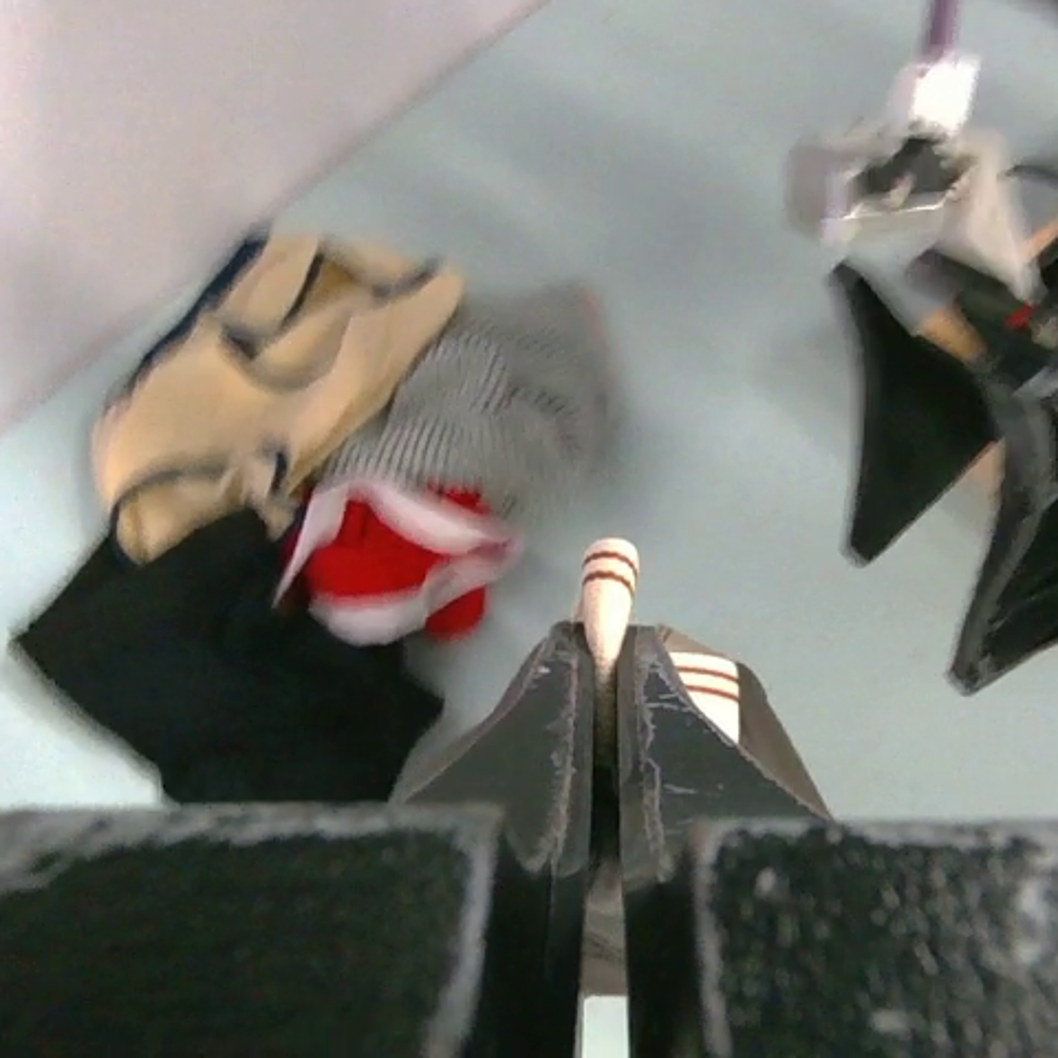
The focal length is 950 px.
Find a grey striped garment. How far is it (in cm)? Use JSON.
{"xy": [497, 424], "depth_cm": 50.3}
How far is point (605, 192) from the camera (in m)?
0.645
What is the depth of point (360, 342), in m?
0.549
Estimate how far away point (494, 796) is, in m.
0.083
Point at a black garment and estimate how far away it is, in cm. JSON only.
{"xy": [270, 715], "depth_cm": 47.7}
